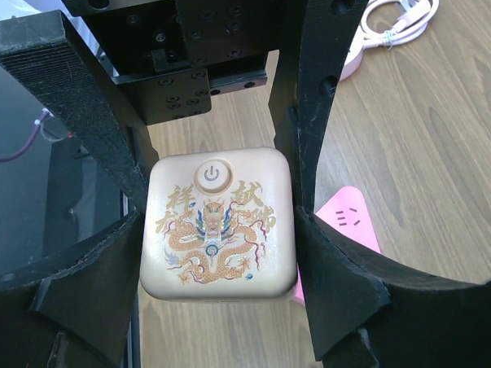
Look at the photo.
Pushing the pink triangular socket strip at pixel (345, 211) in a straight line until it touches the beige cube socket at pixel (220, 243): which way does the pink triangular socket strip at pixel (345, 211) travel in the camera's view, right or left?
=> left
If this photo were flipped horizontally, would the pink triangular socket strip at pixel (345, 211) appear on the right or left side of the gripper?
=> left
